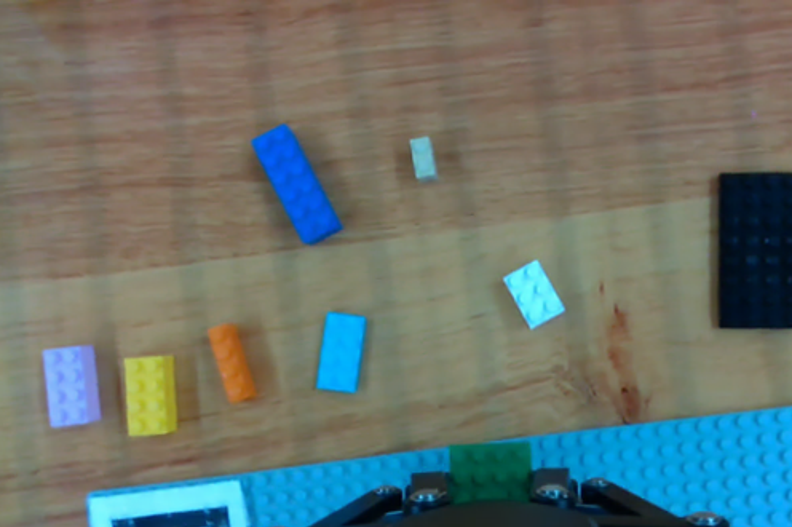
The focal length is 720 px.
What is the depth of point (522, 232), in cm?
29.4
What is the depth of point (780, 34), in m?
0.292
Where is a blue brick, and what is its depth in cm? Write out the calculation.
Pixel: (299, 182)
Endpoints: (268, 131), (324, 238)
Apparent size = sqrt((324 - 268)**2 + (238 - 131)**2) = 121 px
True size ~ 4.8 cm
Distance from the camera = focal length * true size / apparent size = 720 * 4.8 / 121 = 28.6 cm
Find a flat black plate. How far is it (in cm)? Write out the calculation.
Pixel: (757, 249)
Endpoints: (759, 173), (759, 328)
Apparent size = 328 - 173 = 155 px
True size ~ 6.1 cm
Distance from the camera = focal length * true size / apparent size = 720 * 6.1 / 155 = 28.3 cm
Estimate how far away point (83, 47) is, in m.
0.299
